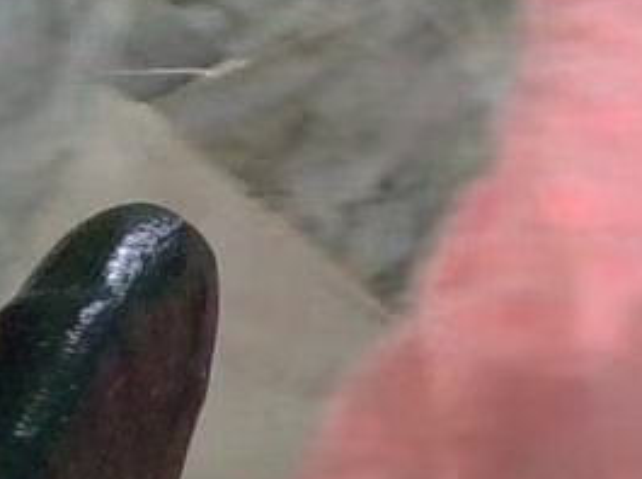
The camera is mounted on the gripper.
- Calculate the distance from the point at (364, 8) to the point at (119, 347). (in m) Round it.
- Approx. 0.85 meters
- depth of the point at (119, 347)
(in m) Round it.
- Approx. 0.08 meters
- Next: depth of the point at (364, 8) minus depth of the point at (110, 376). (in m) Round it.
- Approx. 0.83 meters
